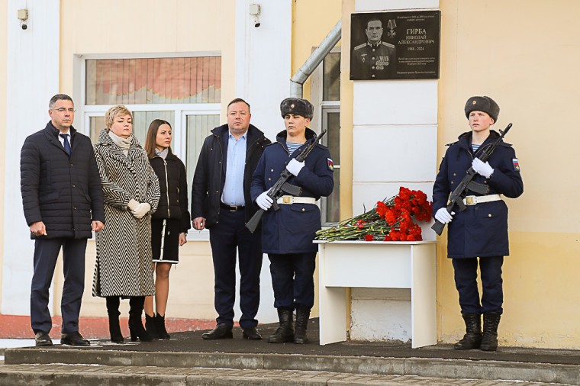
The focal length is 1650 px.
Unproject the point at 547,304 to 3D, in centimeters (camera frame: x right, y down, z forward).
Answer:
(186, 81, 1189)

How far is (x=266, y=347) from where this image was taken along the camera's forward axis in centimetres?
1171

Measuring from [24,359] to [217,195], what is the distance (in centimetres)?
215

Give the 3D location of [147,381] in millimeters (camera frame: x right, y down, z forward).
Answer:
(-897, 1186, 10390)

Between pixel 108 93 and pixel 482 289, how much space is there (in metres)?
8.59

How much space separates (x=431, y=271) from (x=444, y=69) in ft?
5.07

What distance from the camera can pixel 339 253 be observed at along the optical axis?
38.8 feet

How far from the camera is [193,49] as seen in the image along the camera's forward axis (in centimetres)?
1835

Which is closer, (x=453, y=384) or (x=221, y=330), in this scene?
(x=453, y=384)

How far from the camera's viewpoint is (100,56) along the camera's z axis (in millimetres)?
18991

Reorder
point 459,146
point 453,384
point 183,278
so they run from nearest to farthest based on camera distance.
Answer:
point 453,384 → point 459,146 → point 183,278

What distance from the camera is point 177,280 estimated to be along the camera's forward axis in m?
18.1

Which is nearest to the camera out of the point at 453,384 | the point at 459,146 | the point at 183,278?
the point at 453,384

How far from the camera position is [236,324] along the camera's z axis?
57.1ft

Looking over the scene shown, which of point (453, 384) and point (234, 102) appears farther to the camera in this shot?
point (234, 102)

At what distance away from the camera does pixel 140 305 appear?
12.7 meters

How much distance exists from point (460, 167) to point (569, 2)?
5.02 ft

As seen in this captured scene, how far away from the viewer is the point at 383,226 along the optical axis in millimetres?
11887

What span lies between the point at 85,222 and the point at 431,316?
8.67ft

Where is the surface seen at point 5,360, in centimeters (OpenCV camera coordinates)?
(-202, 119, 1173)

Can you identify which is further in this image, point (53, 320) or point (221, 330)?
point (53, 320)

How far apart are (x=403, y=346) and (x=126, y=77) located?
8007 millimetres

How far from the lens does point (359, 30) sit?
499 inches
